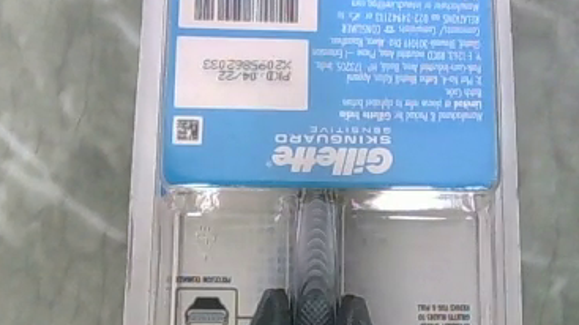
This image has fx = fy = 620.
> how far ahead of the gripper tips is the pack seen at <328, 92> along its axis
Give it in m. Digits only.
0.038
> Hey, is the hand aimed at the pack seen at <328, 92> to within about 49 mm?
Yep.
